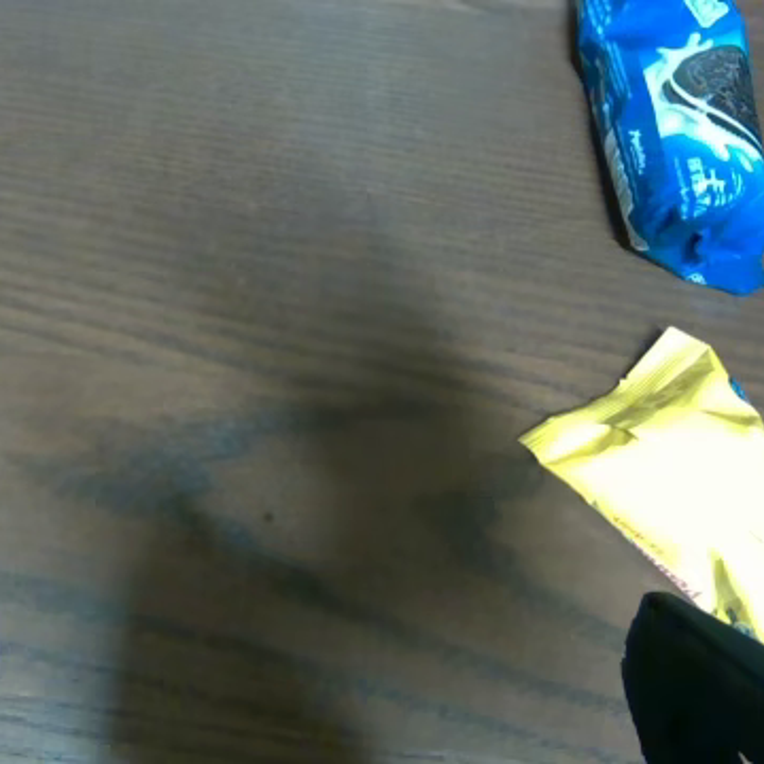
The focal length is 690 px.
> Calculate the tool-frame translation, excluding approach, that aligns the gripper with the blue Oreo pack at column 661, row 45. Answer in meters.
Move the gripper 0.124 meters right and 0.073 meters up.
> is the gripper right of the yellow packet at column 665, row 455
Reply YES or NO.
NO.
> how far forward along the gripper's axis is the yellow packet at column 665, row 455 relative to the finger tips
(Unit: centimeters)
It's 8.7 centimeters.
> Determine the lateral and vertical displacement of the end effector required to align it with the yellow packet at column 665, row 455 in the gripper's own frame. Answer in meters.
The sideways and vertical offset from the gripper's axis to the yellow packet at column 665, row 455 is 0.098 meters right and 0.026 meters down.
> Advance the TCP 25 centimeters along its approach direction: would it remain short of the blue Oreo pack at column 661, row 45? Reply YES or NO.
NO.
